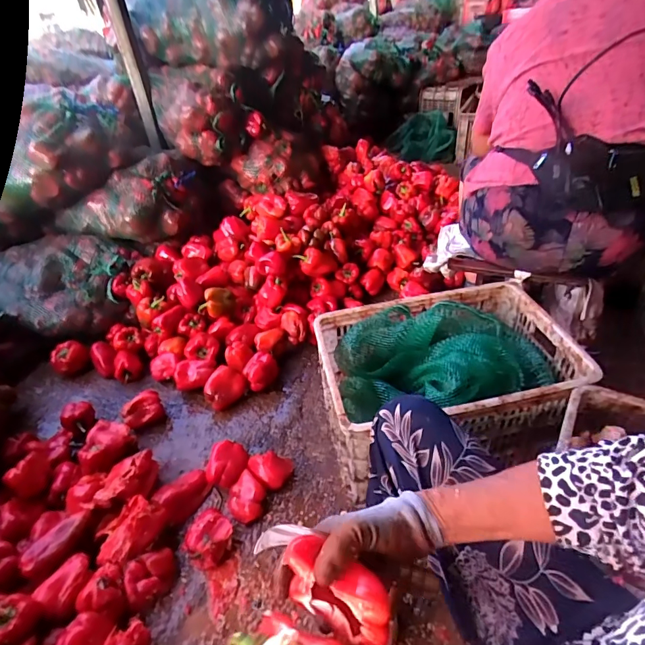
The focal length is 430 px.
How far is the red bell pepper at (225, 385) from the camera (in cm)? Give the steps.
Endpoints: (209, 403), (241, 372)
Physical size ≈ 12.5 cm
Size in the image = sqrt((241 - 209)^2 + (403 - 372)^2) = 45 px
Distance from the camera = focal length * physical size / size in the image = 430 * 12.5 / 45 = 119.4 cm
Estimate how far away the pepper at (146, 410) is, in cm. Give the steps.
Endpoints: (122, 420), (162, 404)
Physical size ≈ 11.7 cm
Size in the image = sqrt((162 - 122)^2 + (420 - 404)^2) = 43 px
Distance from the camera = focal length * physical size / size in the image = 430 * 11.7 / 43 = 117.0 cm
